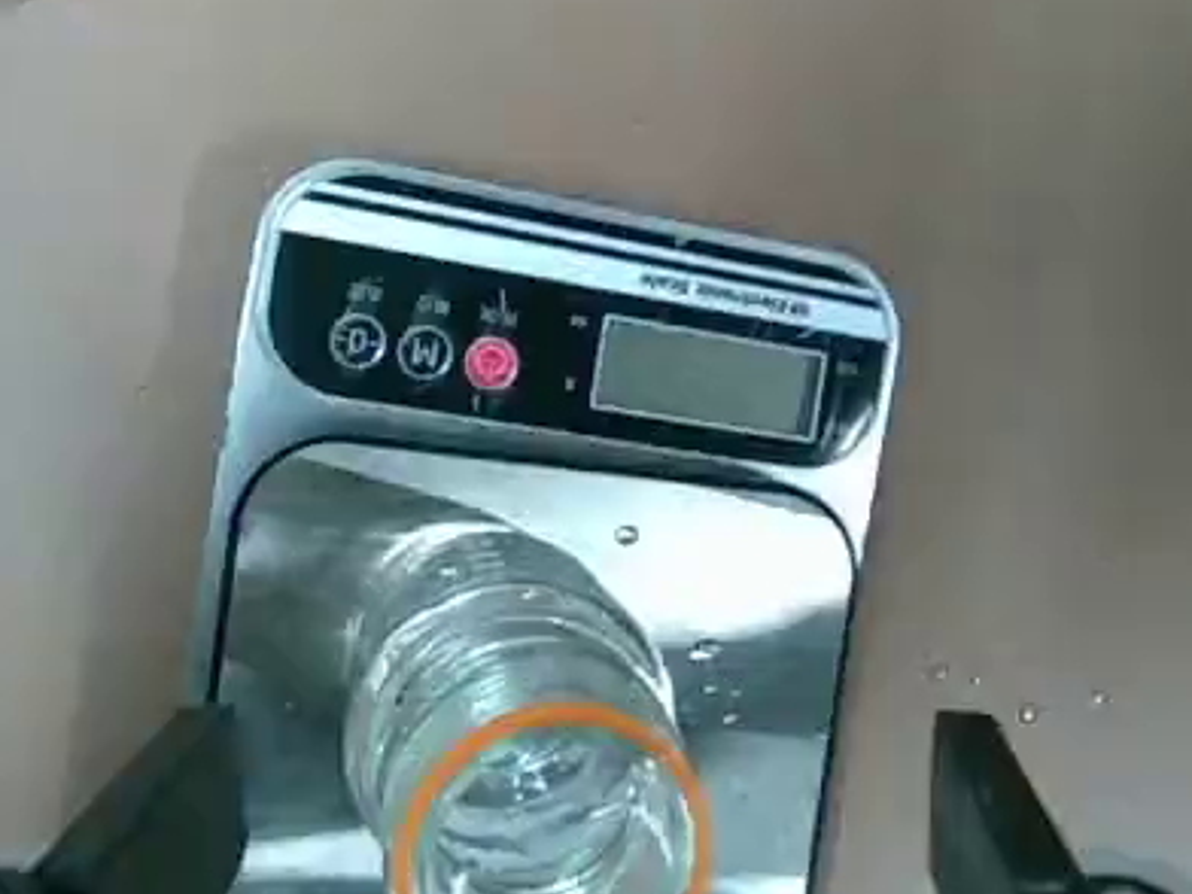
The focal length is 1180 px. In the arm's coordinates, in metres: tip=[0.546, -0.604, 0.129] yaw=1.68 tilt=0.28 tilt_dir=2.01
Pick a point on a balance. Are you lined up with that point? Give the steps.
Balance: at (551, 451)
Spot straight below the gripper: (530, 626)
Offset right in the image ≈ 0.013 m
Offset up in the image ≈ 0.026 m
Image right, in the arm's axes = (cos(yaw), sin(yaw)) = (cos(1.68), sin(1.68)) = (-0.109, 0.994)
Image up, in the arm's axes = (-sin(yaw), cos(yaw)) = (-0.994, -0.109)
Move = offset right * image right + offset up * image up = 0.013 * (-0.109, 0.994) + 0.026 * (-0.994, -0.109) = (-0.027, 0.010) m
Goal = tip + move = (0.546, -0.604) + (-0.027, 0.010) = (0.519, -0.594) m
Distance to move = sqrt((-0.027)^2 + 0.010^2) = 0.029 m
Lined up (within 0.02 m)? 0.029 >= 0.02, so no
